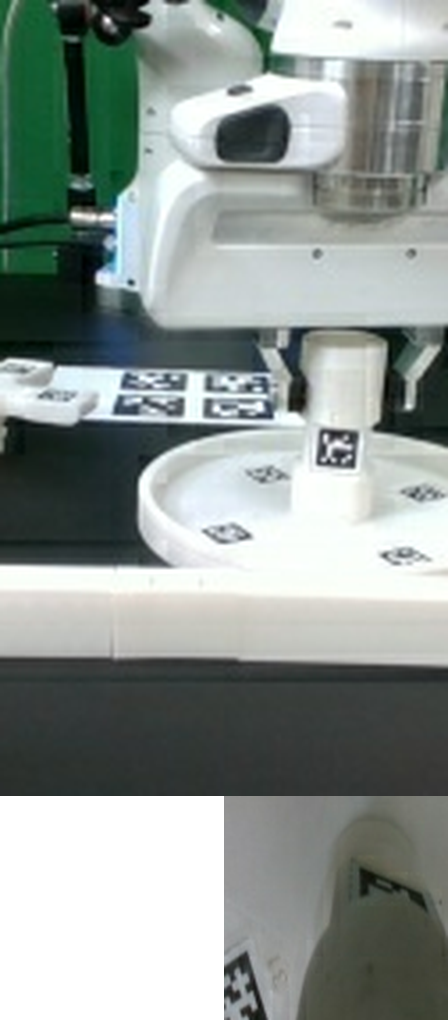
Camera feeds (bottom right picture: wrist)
Determine whether the surface at (x=246, y=930) is located at a distance greater than 30 centimetres from the camera.
No.
Distance of the surface at (x=237, y=871) from camera < 5.6 centimetres?
No.
what depth is the surface at (x=300, y=896) at
Around 13.8 centimetres.
